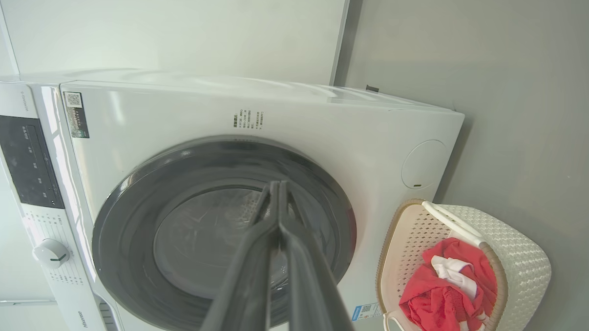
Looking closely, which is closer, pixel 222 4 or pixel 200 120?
pixel 200 120

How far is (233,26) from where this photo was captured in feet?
3.005

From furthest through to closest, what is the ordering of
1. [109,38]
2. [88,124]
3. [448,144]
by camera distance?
1. [109,38]
2. [448,144]
3. [88,124]

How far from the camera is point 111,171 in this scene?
391 mm

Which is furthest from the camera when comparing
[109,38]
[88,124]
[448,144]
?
[109,38]

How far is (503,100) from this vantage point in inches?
17.30

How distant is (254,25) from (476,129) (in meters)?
0.813

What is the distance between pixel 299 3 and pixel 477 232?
94.1cm

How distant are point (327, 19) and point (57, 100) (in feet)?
2.959

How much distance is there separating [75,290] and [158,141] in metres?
0.424

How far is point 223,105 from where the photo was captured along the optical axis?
1.298 ft

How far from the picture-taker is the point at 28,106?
37.1 cm

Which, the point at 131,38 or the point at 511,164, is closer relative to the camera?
the point at 511,164

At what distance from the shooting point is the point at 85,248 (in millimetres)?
455

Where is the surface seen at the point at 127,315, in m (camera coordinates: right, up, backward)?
(-0.383, -0.343, -0.507)

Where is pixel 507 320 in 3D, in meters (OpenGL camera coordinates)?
(0.285, -0.207, -0.296)

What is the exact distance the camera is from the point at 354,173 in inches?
18.90

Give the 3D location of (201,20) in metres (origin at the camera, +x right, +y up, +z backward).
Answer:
(-0.336, 0.526, -0.893)

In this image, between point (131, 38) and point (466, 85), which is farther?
point (131, 38)

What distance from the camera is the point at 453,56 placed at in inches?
21.80

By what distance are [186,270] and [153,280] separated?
0.064 meters

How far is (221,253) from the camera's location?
20.59 inches

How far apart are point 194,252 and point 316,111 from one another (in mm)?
384
